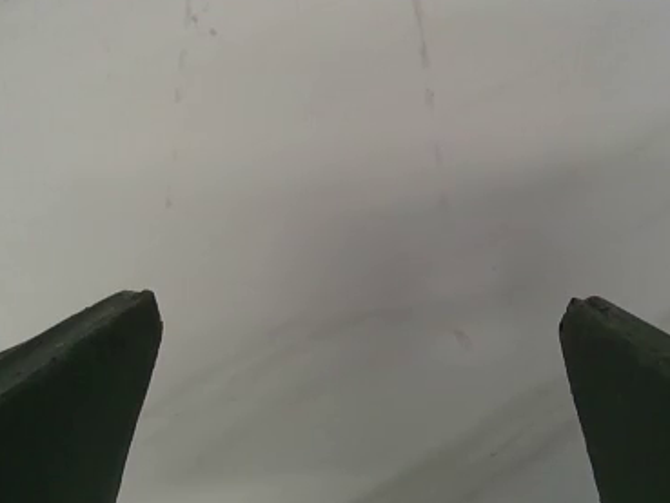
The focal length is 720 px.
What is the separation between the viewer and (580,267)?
0.221m

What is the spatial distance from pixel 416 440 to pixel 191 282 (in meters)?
0.085

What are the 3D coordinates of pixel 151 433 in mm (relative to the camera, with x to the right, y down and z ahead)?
(-52, 51, 207)

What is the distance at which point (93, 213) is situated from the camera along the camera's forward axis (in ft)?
0.797

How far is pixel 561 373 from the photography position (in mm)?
206

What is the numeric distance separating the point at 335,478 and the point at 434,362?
43 millimetres

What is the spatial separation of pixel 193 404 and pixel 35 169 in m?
0.106

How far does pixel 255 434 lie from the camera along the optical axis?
0.671ft

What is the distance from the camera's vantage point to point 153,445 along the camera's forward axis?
0.673ft

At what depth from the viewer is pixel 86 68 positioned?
0.274 metres

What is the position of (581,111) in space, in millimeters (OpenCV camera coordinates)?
(88, -50, 249)

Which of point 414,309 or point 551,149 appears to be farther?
point 551,149

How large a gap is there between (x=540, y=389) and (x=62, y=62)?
0.211 metres

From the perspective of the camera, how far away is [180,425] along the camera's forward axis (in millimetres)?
207

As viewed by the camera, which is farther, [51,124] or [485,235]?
[51,124]

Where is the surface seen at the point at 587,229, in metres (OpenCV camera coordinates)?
(0.082, -0.007, 0.227)

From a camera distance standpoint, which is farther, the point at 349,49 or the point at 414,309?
the point at 349,49

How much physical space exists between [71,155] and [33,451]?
17.5cm

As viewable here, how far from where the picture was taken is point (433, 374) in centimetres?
20.8

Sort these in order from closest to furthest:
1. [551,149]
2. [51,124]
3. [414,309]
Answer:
[414,309]
[551,149]
[51,124]

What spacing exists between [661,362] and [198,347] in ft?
0.480

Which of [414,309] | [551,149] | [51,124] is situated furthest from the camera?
[51,124]

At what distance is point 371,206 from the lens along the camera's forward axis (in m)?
0.236
